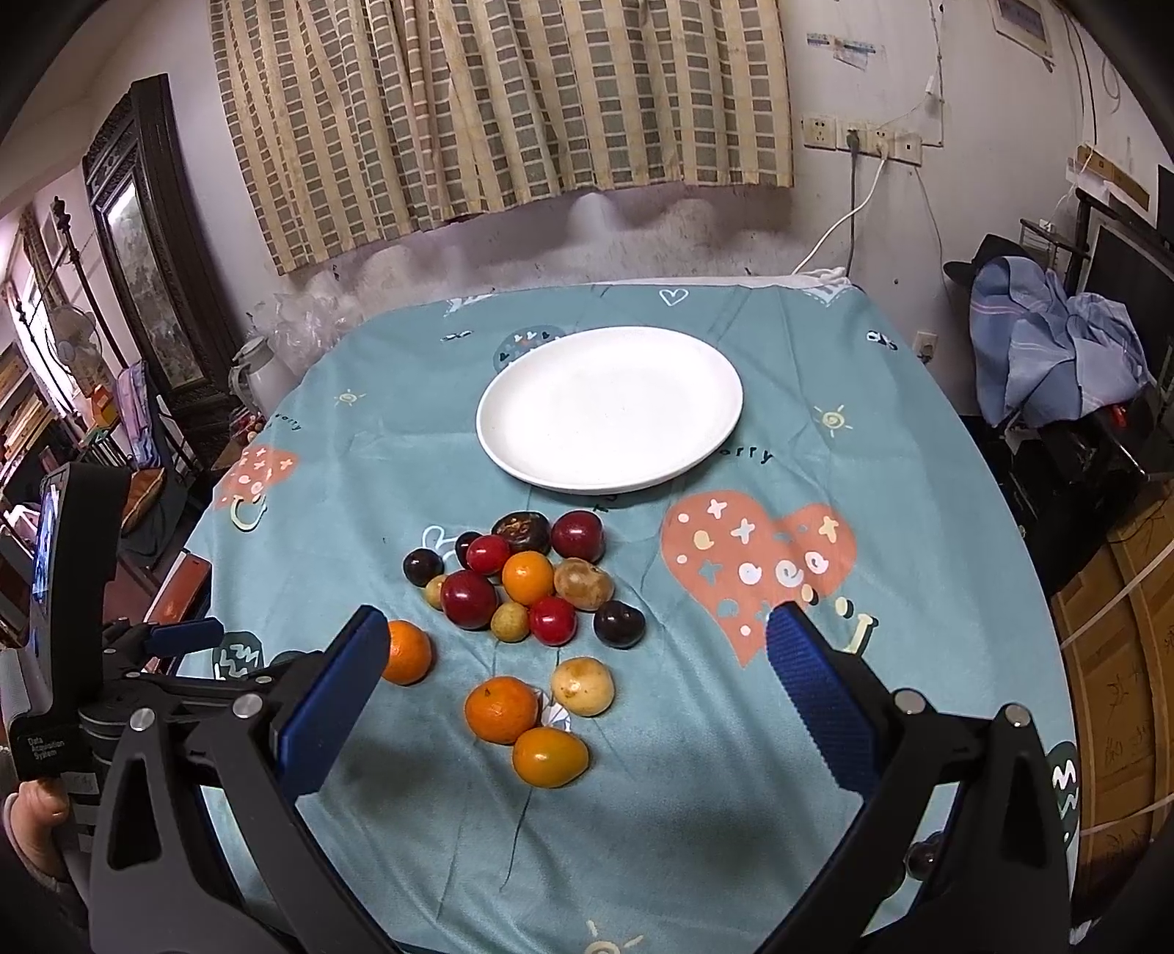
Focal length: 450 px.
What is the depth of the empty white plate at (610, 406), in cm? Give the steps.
Real size: about 25.4 cm
Edge pixels: (476, 417), (742, 403)
Size in the image = sqrt((742 - 476)^2 + (417 - 403)^2) = 266 px
Distance from the camera = focal length * real size / size in the image = 450 * 25.4 / 266 = 43.0 cm
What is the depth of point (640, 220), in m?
0.99
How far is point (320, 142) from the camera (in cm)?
80.3
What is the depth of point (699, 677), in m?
0.25
